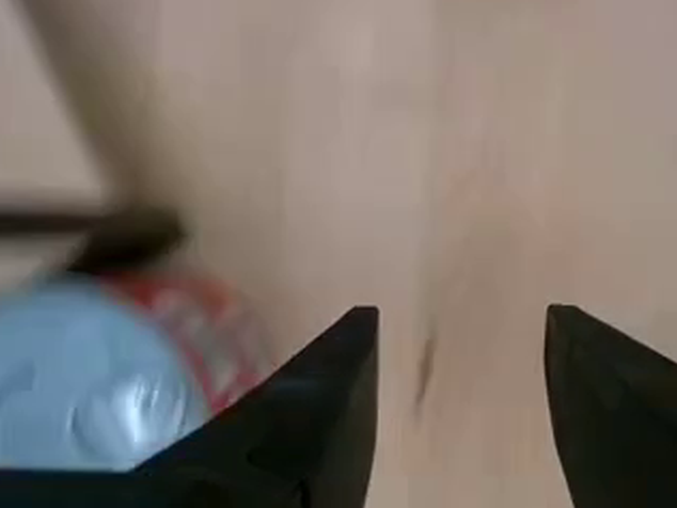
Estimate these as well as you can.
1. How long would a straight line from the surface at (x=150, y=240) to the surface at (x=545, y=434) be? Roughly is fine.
14 cm.
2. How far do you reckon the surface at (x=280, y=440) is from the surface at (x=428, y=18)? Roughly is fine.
18 cm.
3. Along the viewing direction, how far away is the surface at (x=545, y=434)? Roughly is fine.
21 cm.
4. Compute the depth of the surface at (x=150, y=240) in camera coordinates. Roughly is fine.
22 cm.
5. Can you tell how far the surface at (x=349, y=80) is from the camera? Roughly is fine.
22 cm.
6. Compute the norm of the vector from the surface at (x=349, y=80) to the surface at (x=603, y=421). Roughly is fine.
16 cm.
